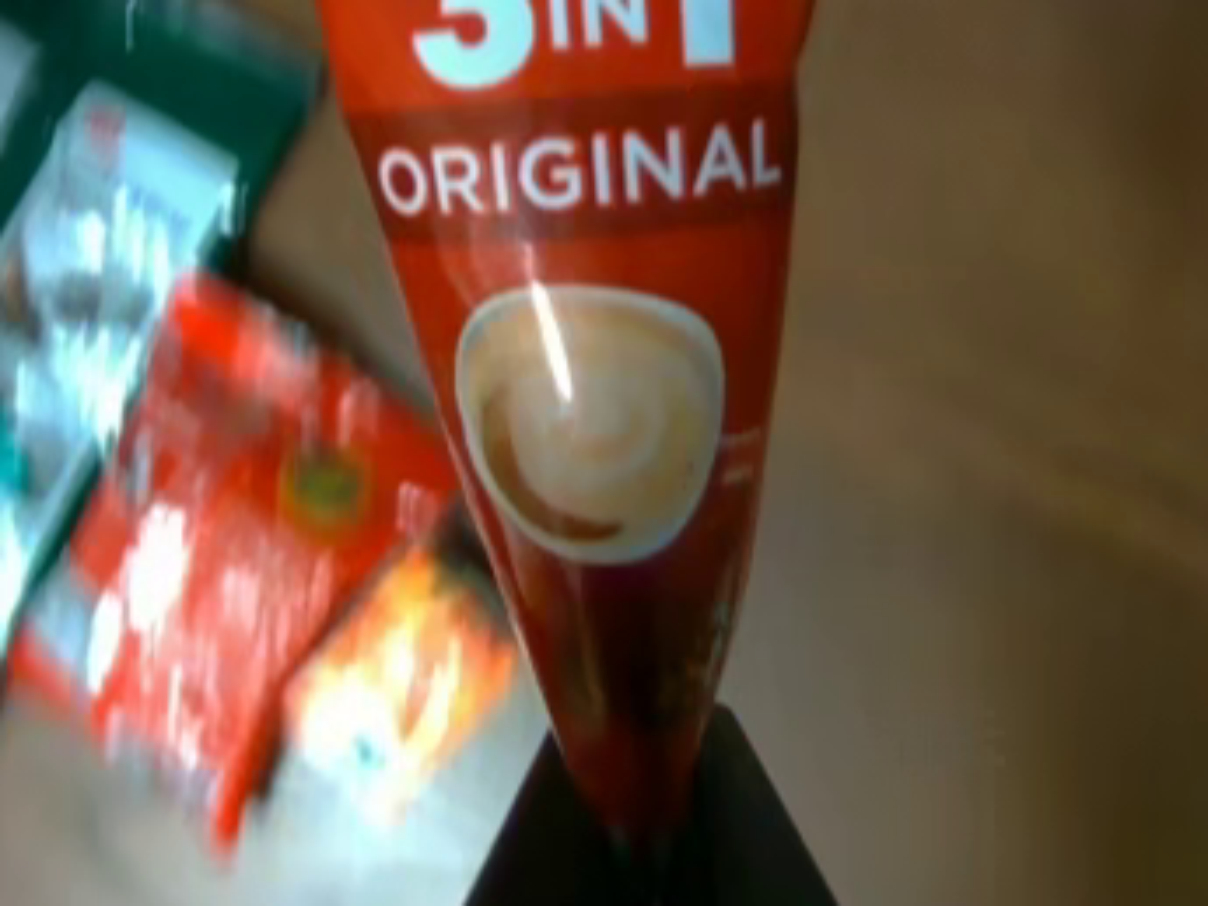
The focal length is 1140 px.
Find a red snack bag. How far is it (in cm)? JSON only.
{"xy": [274, 480], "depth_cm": 36.4}
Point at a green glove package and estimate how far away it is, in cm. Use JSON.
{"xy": [96, 110], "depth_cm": 37.5}
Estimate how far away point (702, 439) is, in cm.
7.0
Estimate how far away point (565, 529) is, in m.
0.071
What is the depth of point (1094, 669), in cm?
37.1
